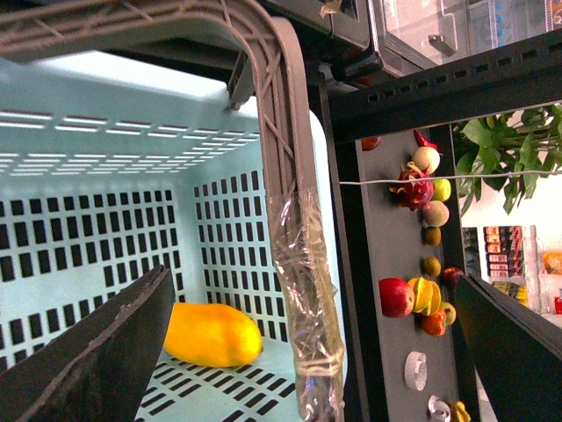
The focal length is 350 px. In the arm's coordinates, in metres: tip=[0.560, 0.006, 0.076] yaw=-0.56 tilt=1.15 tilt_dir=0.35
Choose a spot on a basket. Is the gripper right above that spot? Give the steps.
Basket: at (133, 171)
Where the gripper would land: (278, 280)
Error right in the picture ≈ 0.098 m, ignoring height (the point only appears left of the landing spot because of the viewpoint)
Error up in the picture ≈ 0.130 m
Picture right, in the arm's axes = (cos(yaw), sin(yaw)) = (cos(-0.56), sin(-0.56)) = (0.847, -0.531)
Picture up, in the arm's axes = (-sin(yaw), cos(yaw)) = (0.531, 0.847)
Move = error right × picture right + error up × picture up = 0.098 × (0.847, -0.531) + 0.130 × (0.531, 0.847) = (0.152, 0.058) m
Goal = tip + move = (0.560, 0.006) + (0.152, 0.058) = (0.712, 0.064) m
Distance to move = √(0.152² + 0.058²) = 0.163 m
Lined up (within 0.02 m)? 0.163 ≥ 0.02, so no
